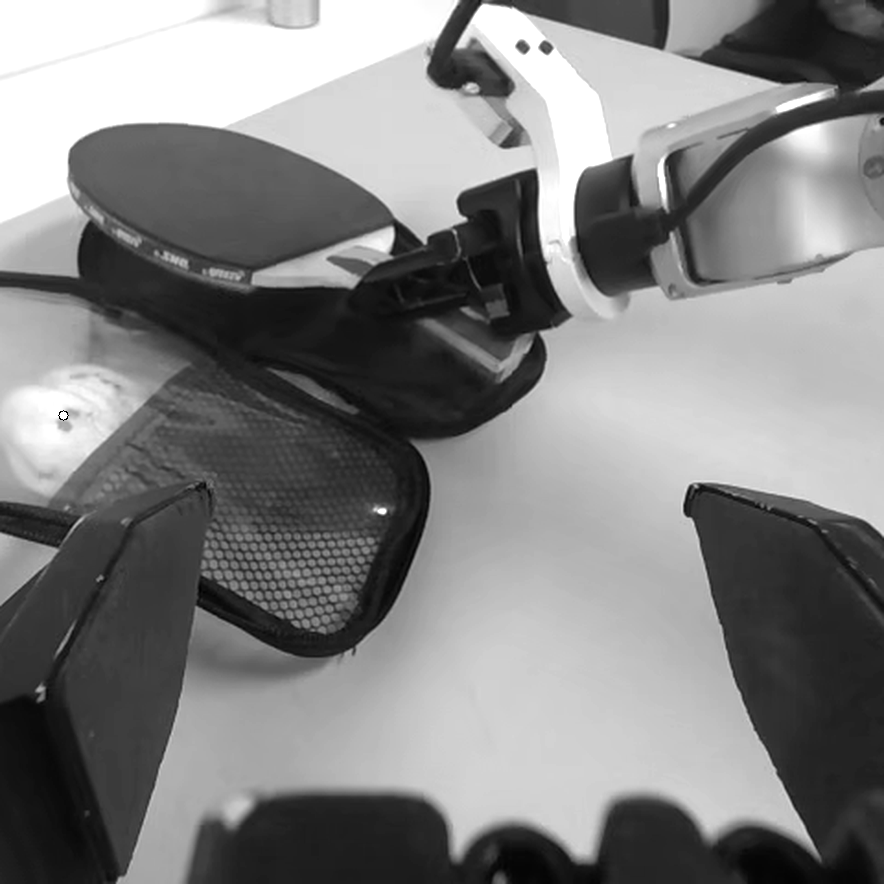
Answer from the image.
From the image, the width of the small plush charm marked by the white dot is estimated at 5 cm.
